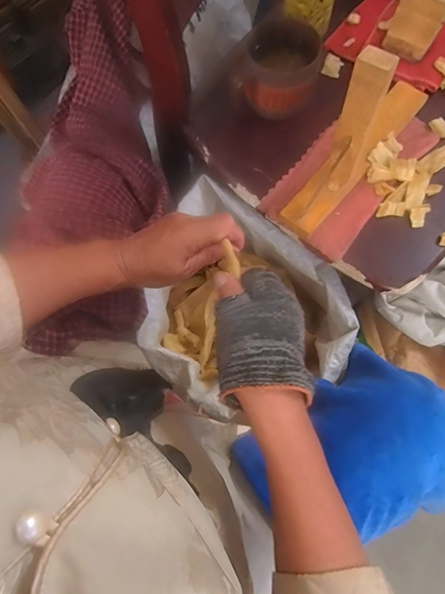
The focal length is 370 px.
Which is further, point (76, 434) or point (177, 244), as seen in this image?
point (177, 244)

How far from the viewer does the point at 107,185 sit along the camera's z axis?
47.9 centimetres

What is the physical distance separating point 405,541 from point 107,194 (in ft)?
3.007

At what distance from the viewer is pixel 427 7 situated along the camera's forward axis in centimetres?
47.9

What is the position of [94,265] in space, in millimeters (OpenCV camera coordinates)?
(-121, -30, 350)

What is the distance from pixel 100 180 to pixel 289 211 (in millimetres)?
243

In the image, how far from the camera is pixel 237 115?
0.540m

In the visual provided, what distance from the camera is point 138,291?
48.8 centimetres

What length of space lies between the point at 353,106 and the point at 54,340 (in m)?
0.408

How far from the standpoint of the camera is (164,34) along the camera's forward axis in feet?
1.326

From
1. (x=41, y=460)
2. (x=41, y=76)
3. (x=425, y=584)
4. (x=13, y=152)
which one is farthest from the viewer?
(x=13, y=152)

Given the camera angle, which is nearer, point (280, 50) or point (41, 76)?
point (280, 50)

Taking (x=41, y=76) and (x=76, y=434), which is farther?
(x=41, y=76)

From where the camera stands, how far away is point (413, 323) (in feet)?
2.007

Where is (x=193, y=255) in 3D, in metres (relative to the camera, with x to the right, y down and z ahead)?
(-0.028, -0.040, 0.361)

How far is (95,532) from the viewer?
14.8 cm

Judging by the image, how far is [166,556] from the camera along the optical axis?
155mm

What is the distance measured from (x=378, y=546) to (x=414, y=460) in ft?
2.048

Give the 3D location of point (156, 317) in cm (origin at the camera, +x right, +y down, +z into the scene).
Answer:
(-9.1, 2.8, 51.2)

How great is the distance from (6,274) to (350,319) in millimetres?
391

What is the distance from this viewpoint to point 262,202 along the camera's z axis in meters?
0.490

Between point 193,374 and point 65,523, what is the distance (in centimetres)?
36.3

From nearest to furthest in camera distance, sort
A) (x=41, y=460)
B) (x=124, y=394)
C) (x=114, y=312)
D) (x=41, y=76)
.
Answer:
(x=41, y=460) < (x=124, y=394) < (x=114, y=312) < (x=41, y=76)
